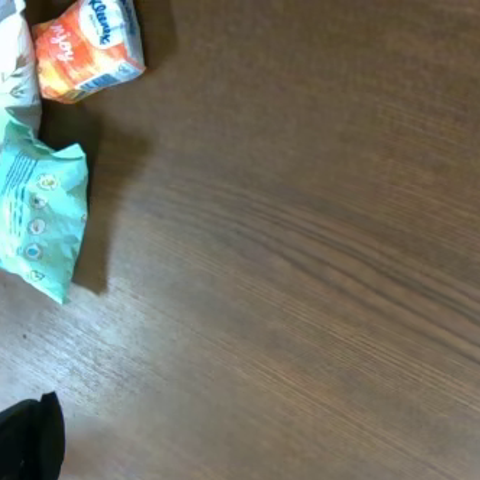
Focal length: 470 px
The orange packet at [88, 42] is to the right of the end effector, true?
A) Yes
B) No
B)
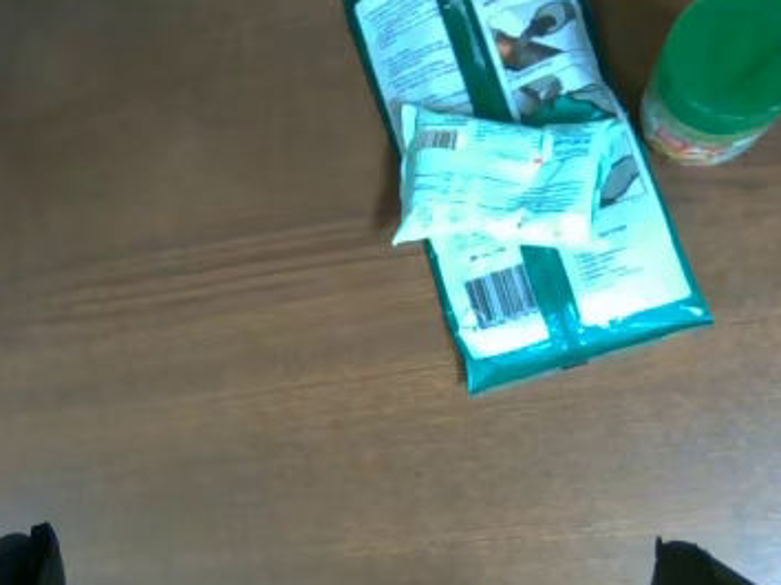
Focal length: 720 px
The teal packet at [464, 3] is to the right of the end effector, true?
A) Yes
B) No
A)
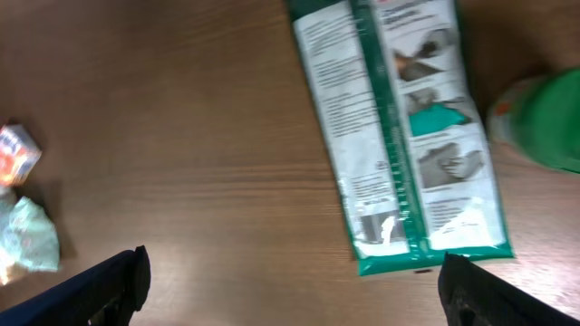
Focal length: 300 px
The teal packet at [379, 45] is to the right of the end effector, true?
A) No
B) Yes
B)
